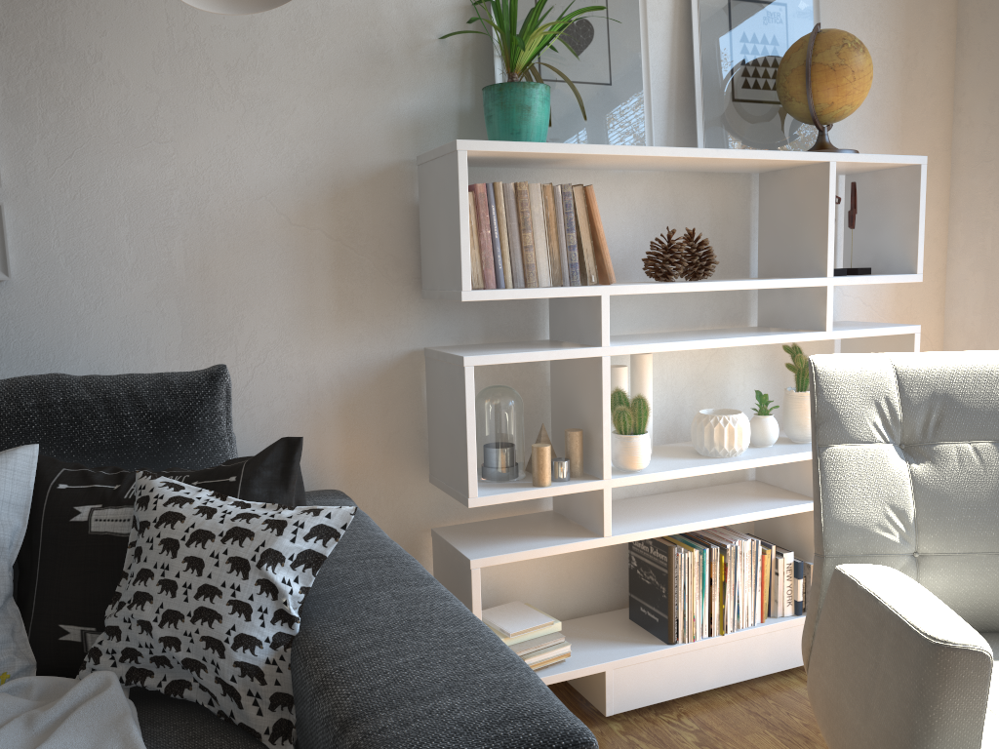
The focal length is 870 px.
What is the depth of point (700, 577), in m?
2.020
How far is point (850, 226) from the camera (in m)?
2.131
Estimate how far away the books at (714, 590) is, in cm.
202.9
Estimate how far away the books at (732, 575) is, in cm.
205.7
